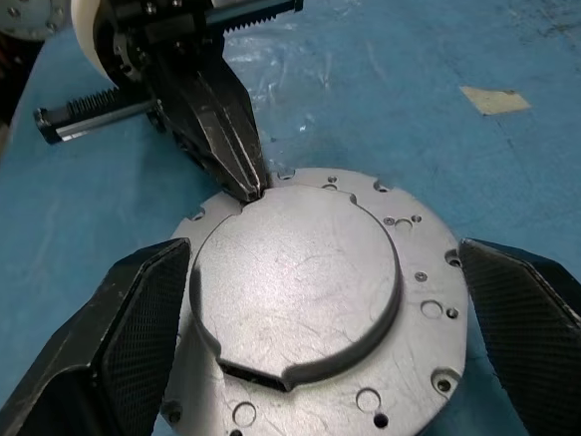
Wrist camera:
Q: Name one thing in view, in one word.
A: Gripper
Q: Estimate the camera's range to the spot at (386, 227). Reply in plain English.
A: Depth: 4.4 in.
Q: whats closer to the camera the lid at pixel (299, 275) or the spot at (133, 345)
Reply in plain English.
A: The spot at (133, 345) is closer to the camera.
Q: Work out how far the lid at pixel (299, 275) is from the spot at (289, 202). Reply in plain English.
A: Just about 1.0 in.
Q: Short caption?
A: Robot gripper at a round metal part
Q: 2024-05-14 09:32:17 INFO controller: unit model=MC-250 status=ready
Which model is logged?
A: MC-250
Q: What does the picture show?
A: A black tool touches the edge of a round silver metal part on a blue surface, with dark gripper fingers on either side.
